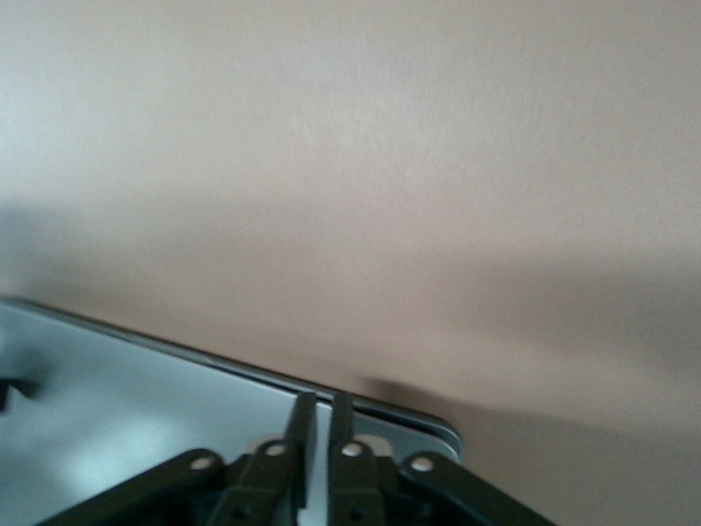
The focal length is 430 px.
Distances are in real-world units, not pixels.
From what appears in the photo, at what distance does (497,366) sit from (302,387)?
0.280 feet

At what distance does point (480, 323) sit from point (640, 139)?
3.26 inches

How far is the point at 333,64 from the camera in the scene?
0.557 ft

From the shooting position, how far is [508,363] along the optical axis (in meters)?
0.164

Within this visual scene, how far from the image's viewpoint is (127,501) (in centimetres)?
9.5

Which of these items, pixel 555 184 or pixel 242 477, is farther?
pixel 555 184

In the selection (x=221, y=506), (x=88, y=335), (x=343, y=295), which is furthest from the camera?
(x=88, y=335)

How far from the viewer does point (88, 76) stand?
215mm

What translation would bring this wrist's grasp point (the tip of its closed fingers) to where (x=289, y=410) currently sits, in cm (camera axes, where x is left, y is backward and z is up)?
(1.8, -2.8, -0.6)

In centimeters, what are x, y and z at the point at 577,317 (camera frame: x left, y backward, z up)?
(-8.1, -15.3, -1.9)

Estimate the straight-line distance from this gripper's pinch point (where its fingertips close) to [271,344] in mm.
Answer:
51

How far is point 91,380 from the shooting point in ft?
0.782

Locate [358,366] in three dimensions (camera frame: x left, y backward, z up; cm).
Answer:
(-0.2, -18.6, -4.5)

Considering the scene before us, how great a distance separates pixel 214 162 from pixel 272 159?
31 mm

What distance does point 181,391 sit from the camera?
0.213 meters

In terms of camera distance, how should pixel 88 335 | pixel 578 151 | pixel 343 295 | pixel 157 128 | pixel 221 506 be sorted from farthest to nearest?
pixel 88 335
pixel 157 128
pixel 343 295
pixel 578 151
pixel 221 506

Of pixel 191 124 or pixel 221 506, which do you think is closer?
pixel 221 506

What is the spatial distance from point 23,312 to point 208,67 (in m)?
0.190

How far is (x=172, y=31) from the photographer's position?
0.636 feet

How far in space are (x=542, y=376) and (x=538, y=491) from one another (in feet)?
0.158

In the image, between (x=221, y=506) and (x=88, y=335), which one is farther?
(x=88, y=335)

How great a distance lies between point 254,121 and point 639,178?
0.492 feet

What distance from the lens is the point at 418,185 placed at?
165 mm

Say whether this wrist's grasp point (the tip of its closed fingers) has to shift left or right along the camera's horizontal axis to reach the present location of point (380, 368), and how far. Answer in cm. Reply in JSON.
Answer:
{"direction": "right", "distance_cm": 2.3}

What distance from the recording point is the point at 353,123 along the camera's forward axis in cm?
17.1

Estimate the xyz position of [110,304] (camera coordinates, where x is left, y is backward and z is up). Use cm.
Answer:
(13.5, -23.4, -2.2)

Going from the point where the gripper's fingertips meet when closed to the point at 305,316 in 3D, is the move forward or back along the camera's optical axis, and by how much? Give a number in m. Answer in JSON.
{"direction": "forward", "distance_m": 0.028}
